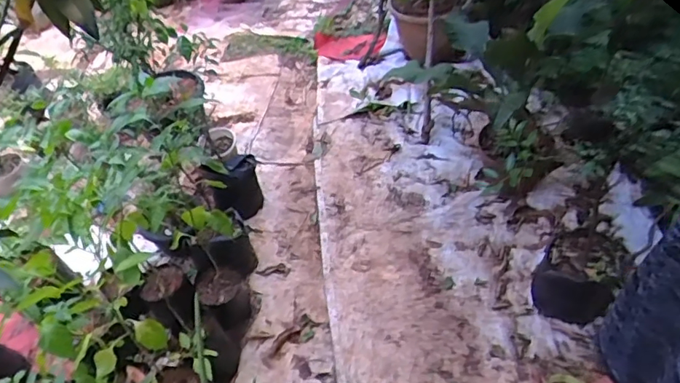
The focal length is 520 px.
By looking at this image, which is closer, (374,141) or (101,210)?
(101,210)

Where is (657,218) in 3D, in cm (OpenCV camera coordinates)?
(104.9, 9.0, 171.7)

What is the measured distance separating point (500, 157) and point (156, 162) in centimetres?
123.2

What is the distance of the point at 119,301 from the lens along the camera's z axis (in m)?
1.395

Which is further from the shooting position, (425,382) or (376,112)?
(376,112)

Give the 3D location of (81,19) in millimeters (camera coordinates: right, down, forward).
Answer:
(-285, -190, 575)

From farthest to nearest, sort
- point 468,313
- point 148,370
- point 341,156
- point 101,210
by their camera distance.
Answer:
point 341,156, point 468,313, point 148,370, point 101,210

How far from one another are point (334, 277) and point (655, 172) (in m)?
1.180

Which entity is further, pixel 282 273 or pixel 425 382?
pixel 282 273

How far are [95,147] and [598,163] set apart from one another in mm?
1204

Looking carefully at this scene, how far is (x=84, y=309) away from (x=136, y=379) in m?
0.266

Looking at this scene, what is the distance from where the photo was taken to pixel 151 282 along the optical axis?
1758 mm

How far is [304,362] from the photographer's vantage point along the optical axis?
164.8 cm

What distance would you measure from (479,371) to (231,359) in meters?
0.768

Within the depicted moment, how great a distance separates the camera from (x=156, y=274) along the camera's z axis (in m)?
1.797

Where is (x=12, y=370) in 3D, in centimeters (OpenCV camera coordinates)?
(-108.7, 59.2, 172.5)

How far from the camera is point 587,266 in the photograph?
1.573 m

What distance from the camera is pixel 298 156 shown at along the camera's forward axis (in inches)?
95.01

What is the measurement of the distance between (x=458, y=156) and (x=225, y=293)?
44.39 inches

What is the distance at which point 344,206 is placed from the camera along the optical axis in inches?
84.13

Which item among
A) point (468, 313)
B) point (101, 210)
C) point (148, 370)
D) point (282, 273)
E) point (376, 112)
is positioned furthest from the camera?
point (376, 112)

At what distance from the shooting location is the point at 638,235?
5.860 feet

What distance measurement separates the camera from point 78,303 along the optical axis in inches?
56.11
